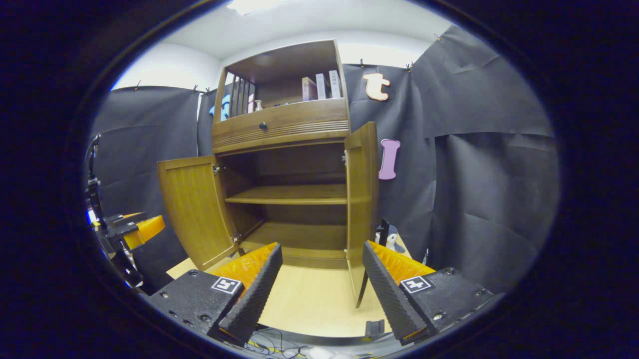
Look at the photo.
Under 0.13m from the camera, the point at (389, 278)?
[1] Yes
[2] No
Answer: [1]
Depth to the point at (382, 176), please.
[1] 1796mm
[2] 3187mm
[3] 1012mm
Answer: [3]
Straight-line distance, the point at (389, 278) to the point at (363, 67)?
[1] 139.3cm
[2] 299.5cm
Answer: [1]
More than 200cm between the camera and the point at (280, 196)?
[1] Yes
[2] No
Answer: [2]
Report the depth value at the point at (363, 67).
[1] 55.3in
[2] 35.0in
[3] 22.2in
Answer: [2]
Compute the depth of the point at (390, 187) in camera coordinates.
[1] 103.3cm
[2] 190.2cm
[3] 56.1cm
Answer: [1]
